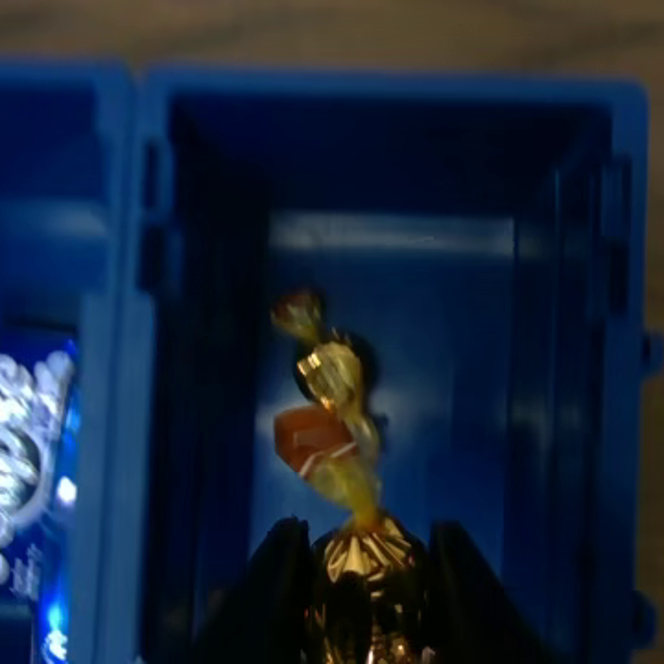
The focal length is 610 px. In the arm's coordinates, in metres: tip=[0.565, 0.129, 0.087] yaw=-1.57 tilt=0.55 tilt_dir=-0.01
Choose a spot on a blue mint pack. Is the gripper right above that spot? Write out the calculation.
Blue mint pack: pixel (2, 515)
Spot straight below the gripper: (384, 523)
Error right in the picture ~ -0.107 m
Error up in the picture ~ -0.018 m
Picture right, in the arm's axes = (cos(yaw), sin(yaw)) = (cos(-1.57), sin(-1.57)) = (0.001, -1.000)
Picture up, in the arm's axes = (-sin(yaw), cos(yaw)) = (1.000, 0.001)
Move = error right * picture right + error up * picture up = -0.107 * (0.001, -1.000) + (-0.018) * (1.000, 0.001) = (-0.018, 0.107) m
Target = tip + move = (0.565, 0.129) + (-0.018, 0.107) = (0.547, 0.236) m
Distance to move = sqrt((-0.018)**2 + 0.107**2) = 0.109 m
Lined up (within 0.02 m)? 0.109 >= 0.02, so no
